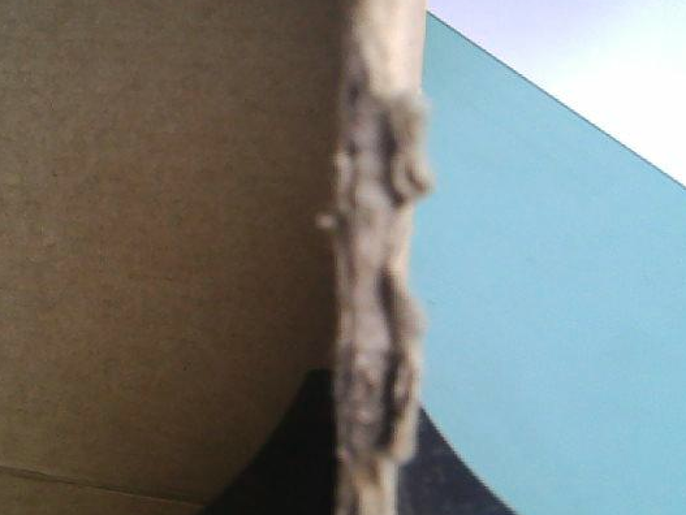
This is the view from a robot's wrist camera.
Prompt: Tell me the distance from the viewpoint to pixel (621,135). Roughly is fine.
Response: Pixel (621,135) sits about 56 cm away.

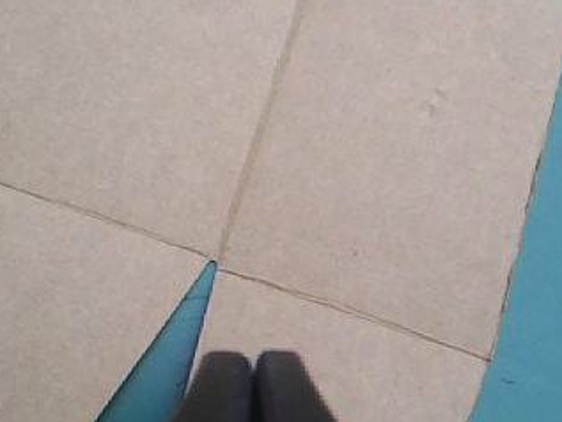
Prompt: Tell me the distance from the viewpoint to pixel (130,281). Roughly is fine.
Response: Pixel (130,281) sits about 17 cm away.

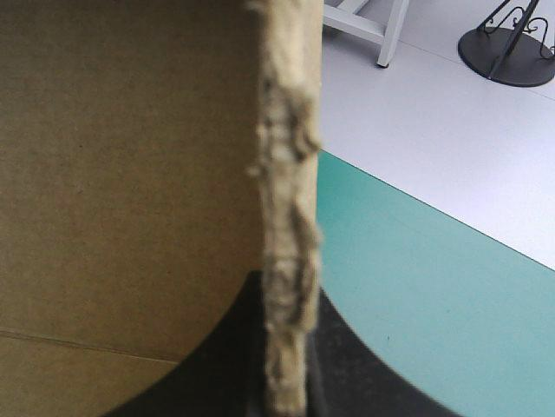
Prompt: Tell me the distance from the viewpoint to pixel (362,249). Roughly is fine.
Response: Pixel (362,249) sits about 60 cm away.

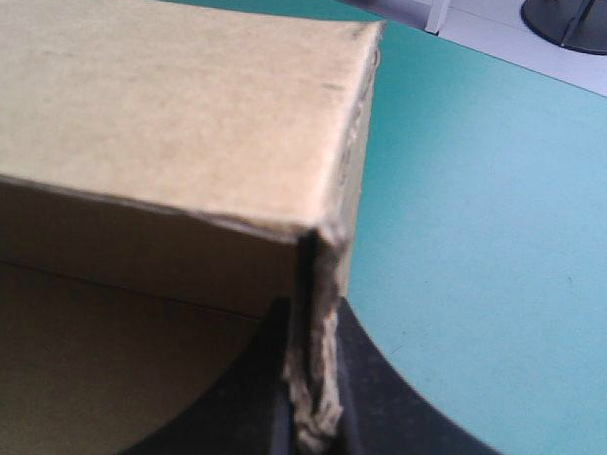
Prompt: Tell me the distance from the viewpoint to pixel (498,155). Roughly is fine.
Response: Pixel (498,155) sits about 39 cm away.

